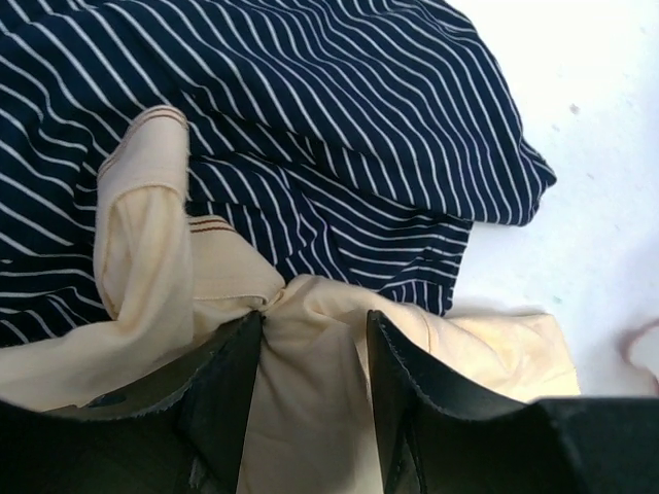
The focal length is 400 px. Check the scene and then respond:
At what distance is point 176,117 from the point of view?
0.401 feet

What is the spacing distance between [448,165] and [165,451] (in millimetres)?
160

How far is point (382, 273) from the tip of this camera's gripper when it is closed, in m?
0.05

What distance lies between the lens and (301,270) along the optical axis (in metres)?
0.16

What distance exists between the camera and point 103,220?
11.3 centimetres

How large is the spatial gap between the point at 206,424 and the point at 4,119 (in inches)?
4.10

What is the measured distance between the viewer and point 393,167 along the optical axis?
0.17 m

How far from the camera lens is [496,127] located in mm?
195

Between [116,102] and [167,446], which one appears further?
[116,102]

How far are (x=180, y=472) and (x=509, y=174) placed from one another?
0.631 feet

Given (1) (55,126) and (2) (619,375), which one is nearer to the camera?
(1) (55,126)

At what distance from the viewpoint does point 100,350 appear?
11.1 cm

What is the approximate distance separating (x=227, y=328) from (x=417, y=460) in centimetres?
7.4

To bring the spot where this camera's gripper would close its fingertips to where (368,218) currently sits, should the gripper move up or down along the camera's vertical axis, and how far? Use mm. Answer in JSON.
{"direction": "up", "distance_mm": 38}

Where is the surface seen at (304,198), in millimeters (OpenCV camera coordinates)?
(-13, -21, 162)

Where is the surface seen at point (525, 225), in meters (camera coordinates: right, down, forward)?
(0.104, -0.013, 0.219)

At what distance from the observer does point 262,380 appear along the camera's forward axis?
153mm

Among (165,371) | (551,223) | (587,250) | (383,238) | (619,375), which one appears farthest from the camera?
(619,375)

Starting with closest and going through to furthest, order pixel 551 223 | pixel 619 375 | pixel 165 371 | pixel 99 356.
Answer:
1. pixel 165 371
2. pixel 99 356
3. pixel 551 223
4. pixel 619 375

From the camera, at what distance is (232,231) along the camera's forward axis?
0.15 meters

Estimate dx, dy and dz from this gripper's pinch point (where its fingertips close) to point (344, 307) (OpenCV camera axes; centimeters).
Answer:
(1.1, -0.2, 0.8)

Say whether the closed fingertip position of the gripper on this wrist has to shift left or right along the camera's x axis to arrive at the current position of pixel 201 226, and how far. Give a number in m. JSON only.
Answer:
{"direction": "left", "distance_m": 0.040}

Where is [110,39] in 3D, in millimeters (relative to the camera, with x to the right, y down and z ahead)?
(-68, -64, 120)

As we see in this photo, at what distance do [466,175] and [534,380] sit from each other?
0.410 ft

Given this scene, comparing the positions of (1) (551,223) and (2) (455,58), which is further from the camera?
(1) (551,223)

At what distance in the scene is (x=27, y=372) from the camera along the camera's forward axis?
0.346 feet

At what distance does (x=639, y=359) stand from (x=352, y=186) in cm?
31.0
